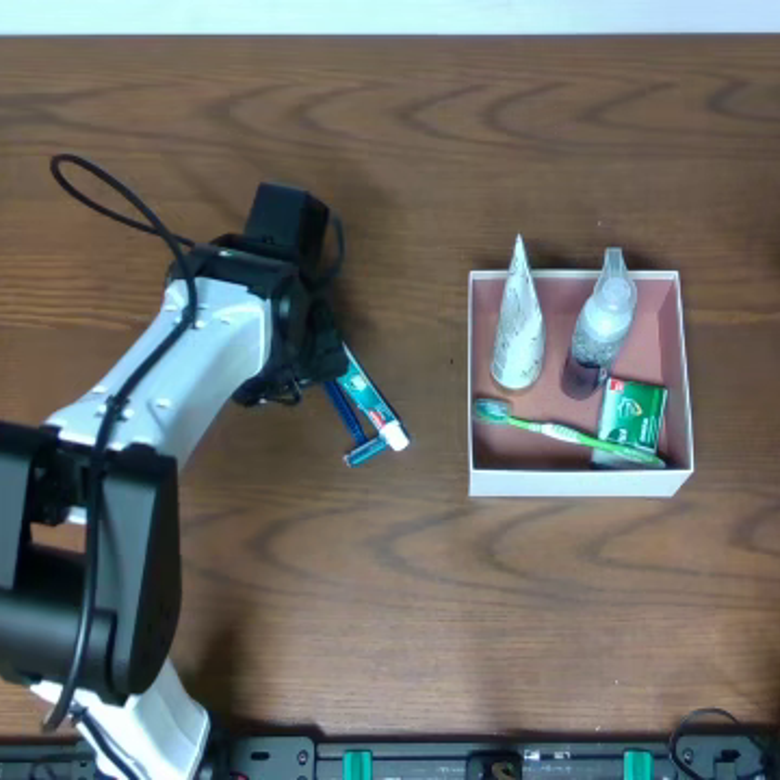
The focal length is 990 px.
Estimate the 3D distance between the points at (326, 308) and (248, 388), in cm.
9.3
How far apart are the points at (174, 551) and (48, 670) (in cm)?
8.1
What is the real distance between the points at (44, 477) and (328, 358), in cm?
35.0
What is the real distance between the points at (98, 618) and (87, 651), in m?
0.016
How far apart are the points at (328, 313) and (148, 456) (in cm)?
37.2
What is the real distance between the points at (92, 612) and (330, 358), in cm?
38.3
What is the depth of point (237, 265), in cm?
65.1
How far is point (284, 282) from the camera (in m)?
0.655
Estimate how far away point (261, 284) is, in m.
0.633
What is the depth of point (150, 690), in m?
0.587
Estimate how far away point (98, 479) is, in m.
0.492
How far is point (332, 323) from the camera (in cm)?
82.9
